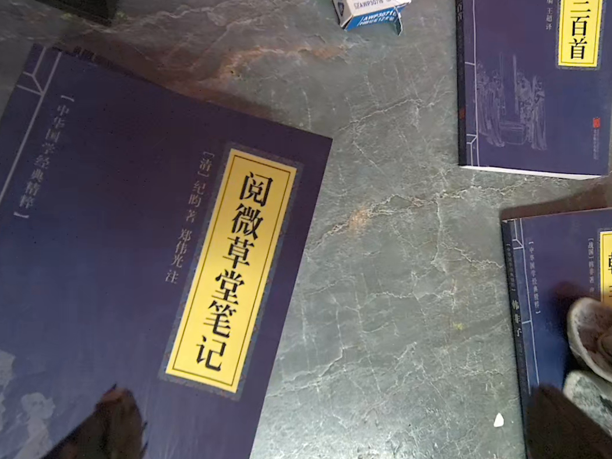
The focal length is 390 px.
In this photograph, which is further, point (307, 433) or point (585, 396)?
point (585, 396)

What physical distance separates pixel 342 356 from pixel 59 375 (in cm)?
14.0

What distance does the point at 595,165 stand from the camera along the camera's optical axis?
0.290 metres

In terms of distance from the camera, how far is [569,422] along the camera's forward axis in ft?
0.265

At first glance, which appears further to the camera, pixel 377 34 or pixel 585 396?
pixel 585 396

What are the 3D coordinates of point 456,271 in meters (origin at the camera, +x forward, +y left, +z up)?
(0.270, -0.105, -0.026)

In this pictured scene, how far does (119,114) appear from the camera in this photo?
6.58 inches

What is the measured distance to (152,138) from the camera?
0.553 ft

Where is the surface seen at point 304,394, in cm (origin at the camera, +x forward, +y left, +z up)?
(23.3, 0.0, -8.5)

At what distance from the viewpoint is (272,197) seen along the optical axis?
0.169 metres

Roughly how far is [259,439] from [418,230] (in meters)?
0.148

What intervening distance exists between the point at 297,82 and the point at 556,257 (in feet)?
0.747

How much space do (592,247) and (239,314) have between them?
0.934ft

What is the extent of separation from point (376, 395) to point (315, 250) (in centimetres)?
9.2

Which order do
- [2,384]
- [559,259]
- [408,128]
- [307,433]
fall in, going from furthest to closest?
[559,259], [408,128], [307,433], [2,384]

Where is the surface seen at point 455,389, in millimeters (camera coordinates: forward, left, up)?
(268, -101, -98)

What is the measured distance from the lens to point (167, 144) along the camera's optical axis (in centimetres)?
16.9

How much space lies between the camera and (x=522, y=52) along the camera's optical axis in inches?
10.88

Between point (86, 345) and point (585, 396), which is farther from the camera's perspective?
point (585, 396)

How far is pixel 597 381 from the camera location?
27.9cm

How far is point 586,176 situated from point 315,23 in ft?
0.792

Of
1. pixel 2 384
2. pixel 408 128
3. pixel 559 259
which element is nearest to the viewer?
pixel 2 384

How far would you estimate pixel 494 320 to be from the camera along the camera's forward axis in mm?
281
